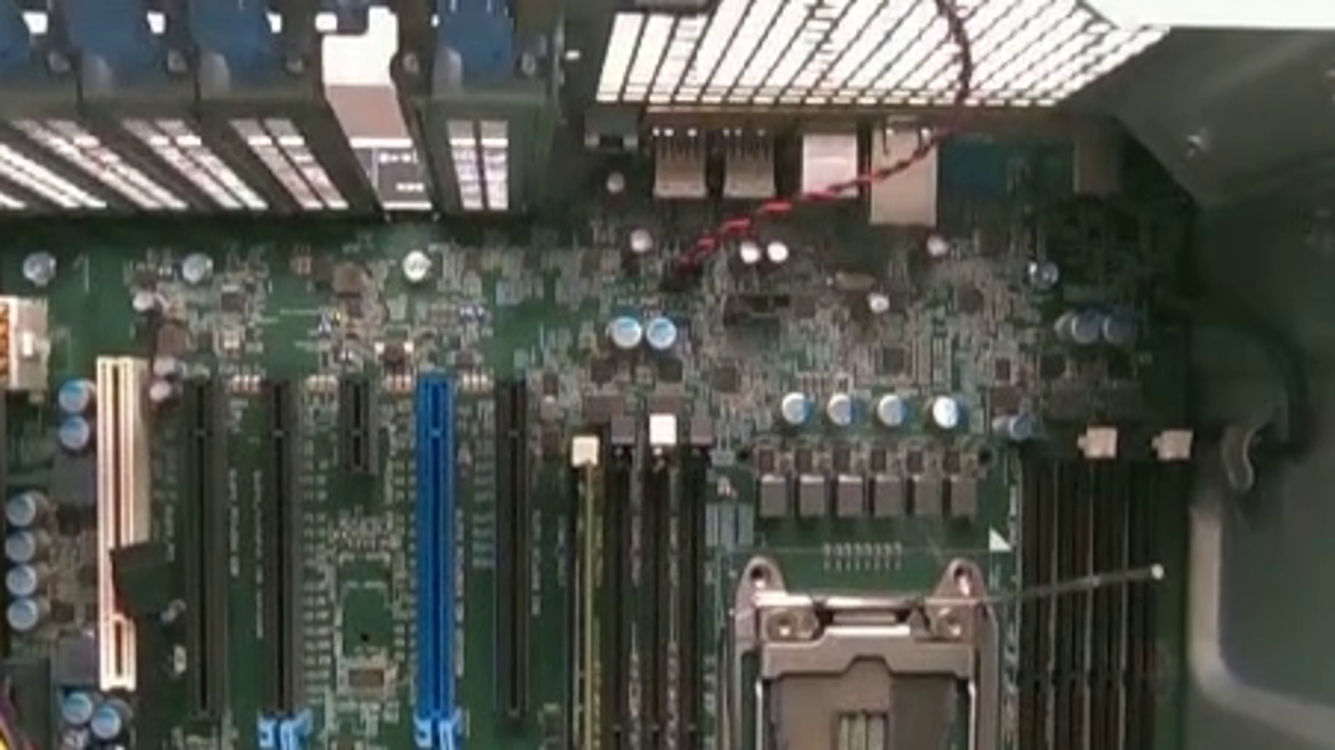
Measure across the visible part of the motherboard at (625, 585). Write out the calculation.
Real size ≈ 31.8 cm
Edges: (18, 640), (1174, 536)
Size in the image = √((1174 − 18)² + (640 − 536)²) = 1161 px
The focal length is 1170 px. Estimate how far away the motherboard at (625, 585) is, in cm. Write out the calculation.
Depth = focal length × real size ÷ size in the image = 1170 × 31.8 ÷ 1161 = 32.0 cm
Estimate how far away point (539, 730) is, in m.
0.317
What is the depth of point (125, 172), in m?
0.259
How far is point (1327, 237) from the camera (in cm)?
26.5
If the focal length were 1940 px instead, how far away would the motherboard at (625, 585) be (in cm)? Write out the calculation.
Depth = focal length × real size ÷ size in the image = 1940 × 31.8 ÷ 1161 = 53.1 cm
